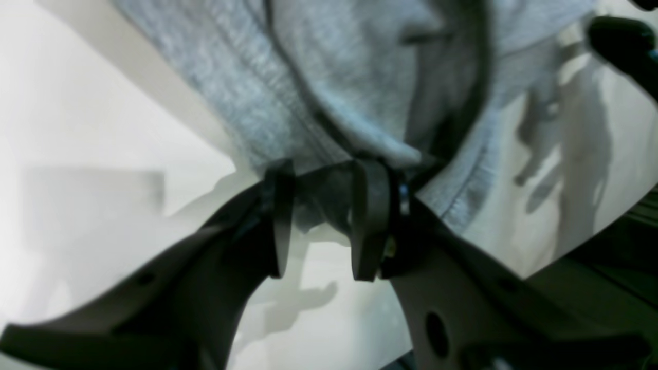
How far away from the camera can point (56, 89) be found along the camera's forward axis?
88 mm

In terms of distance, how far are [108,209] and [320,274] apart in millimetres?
100

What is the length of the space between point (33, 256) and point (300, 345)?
12.8 cm

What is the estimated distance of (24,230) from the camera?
9.3 cm

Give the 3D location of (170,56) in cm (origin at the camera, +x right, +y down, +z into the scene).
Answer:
(-5.5, -4.4, 9.4)

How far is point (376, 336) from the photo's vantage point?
190mm

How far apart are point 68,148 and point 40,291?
55 mm

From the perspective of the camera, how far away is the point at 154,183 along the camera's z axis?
107mm

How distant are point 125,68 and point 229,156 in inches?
1.74

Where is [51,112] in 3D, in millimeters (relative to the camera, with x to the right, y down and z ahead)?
(-92, -24, 89)

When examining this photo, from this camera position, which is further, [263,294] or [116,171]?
[263,294]

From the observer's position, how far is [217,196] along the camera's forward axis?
116 millimetres

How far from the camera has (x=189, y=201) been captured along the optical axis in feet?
0.374

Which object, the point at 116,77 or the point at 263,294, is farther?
the point at 263,294

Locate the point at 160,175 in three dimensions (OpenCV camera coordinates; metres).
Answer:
(-0.067, -0.005, 0.107)

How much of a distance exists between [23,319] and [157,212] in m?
0.060

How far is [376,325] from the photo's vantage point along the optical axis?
0.615 feet

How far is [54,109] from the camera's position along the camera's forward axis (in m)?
0.089

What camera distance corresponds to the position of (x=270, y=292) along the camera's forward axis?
0.473 ft

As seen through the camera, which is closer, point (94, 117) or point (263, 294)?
point (94, 117)

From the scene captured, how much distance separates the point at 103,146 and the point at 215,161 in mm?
37
